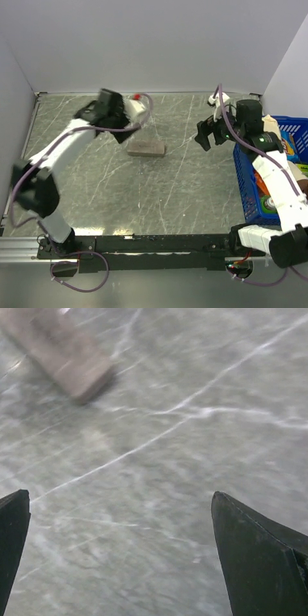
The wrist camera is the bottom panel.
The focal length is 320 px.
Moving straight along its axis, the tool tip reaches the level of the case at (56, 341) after 27.3 centimetres.
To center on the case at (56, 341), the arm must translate left.
